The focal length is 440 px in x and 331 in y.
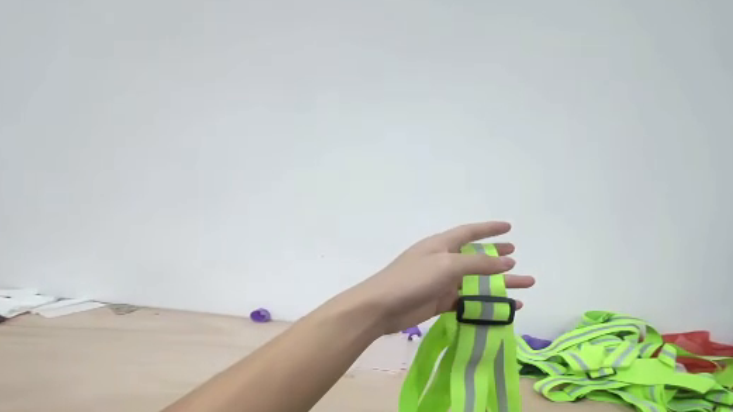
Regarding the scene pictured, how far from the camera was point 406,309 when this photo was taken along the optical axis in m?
0.262

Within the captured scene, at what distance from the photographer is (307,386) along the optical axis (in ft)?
0.746

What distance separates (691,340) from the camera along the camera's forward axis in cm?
81.4

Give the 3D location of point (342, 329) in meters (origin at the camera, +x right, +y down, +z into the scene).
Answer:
(-0.015, 0.097, 0.248)

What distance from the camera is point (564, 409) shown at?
59.8 centimetres

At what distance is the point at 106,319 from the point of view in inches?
35.26

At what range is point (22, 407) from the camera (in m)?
0.526

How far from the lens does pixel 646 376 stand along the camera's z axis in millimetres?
636

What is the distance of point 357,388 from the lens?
24.18 inches

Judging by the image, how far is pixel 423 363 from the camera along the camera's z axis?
0.349 metres
